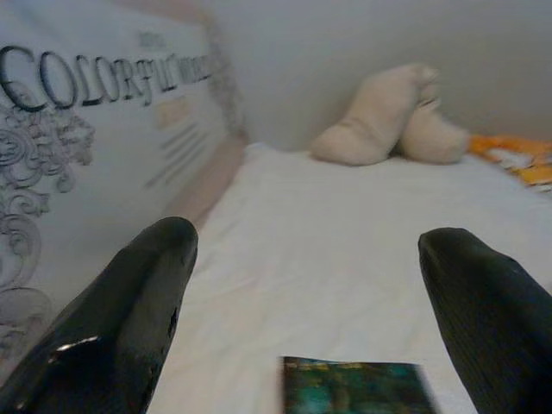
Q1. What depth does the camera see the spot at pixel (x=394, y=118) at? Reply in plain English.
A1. The spot at pixel (x=394, y=118) lies at roughly 103.1 centimetres from the camera.

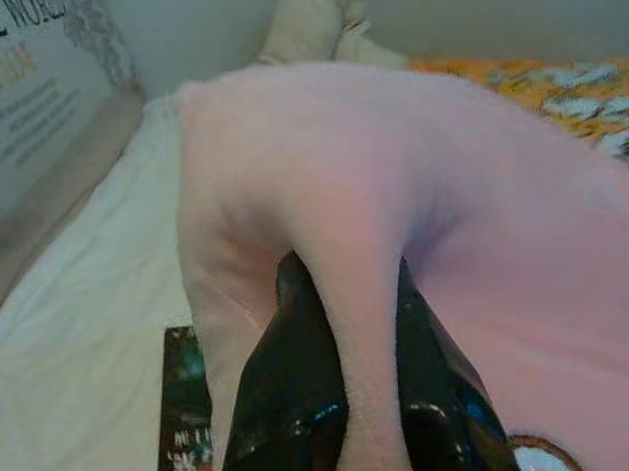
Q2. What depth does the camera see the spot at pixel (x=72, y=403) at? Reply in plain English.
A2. The spot at pixel (x=72, y=403) lies at roughly 36.5 centimetres from the camera.

